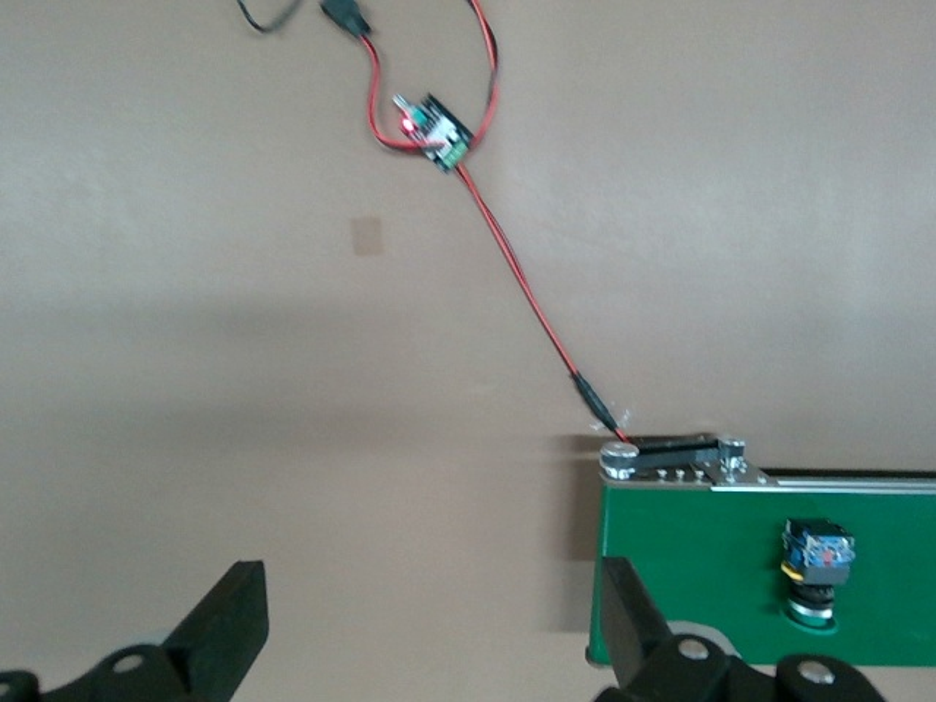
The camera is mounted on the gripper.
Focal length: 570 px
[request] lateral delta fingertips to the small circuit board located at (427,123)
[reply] 2.4 cm to the left
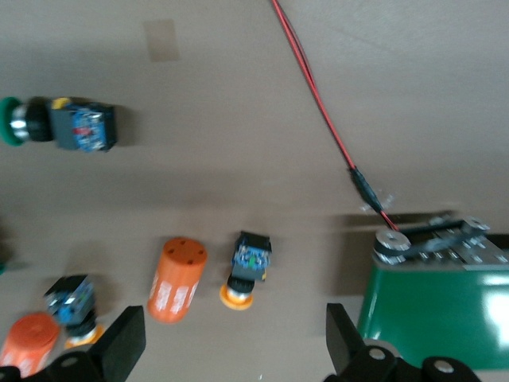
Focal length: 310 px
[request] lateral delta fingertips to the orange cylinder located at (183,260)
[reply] 6.2 cm to the left
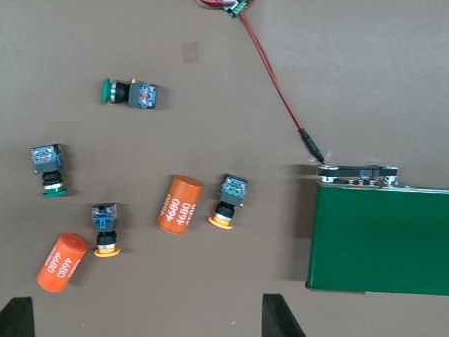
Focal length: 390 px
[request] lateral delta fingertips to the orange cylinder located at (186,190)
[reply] 2.6 cm to the right
